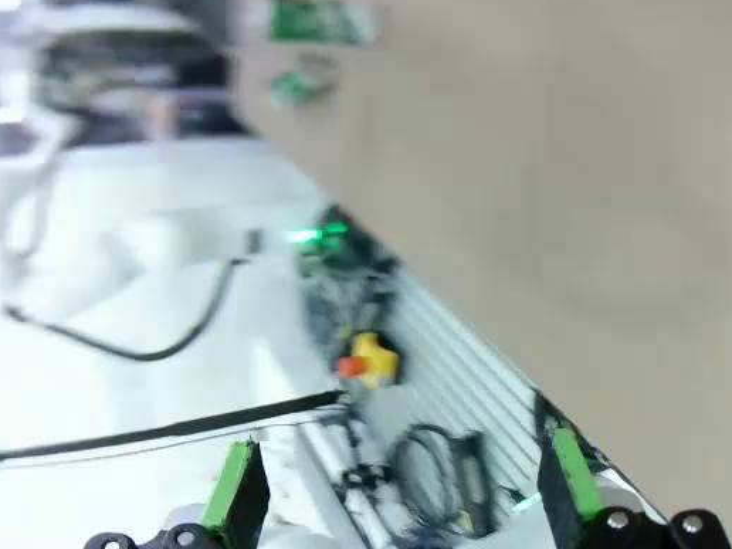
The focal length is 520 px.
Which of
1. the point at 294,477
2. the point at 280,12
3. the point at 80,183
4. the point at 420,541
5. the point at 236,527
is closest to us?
the point at 236,527

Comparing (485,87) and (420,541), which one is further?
(420,541)

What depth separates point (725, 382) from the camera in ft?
0.83

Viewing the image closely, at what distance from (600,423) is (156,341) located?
200.9 centimetres

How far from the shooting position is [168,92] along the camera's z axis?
69.12 inches

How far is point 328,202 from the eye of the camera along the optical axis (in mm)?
1067

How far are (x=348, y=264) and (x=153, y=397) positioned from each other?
5.117ft

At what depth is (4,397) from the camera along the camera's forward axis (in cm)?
173.9

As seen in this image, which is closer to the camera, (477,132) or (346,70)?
(477,132)

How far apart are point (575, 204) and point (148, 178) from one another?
5.917 feet

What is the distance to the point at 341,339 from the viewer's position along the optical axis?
3.326 feet

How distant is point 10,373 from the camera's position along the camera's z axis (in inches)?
67.50

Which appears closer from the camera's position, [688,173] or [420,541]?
[688,173]

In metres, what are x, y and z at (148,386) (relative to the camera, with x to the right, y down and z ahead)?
(-0.957, 0.484, 2.092)

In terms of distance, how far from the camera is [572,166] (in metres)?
0.34

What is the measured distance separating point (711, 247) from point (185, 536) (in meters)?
0.30

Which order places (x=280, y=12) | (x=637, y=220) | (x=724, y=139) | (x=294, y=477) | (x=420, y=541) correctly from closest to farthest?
(x=724, y=139) → (x=637, y=220) → (x=280, y=12) → (x=420, y=541) → (x=294, y=477)

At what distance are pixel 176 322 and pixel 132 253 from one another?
4.060ft

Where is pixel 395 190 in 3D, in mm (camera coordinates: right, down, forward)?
(32, -93, 565)

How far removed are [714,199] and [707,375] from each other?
4.22 inches

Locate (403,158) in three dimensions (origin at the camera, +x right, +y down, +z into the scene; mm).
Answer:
(39, -124, 539)

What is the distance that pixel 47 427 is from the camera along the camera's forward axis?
1906 mm

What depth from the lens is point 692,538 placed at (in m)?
0.08
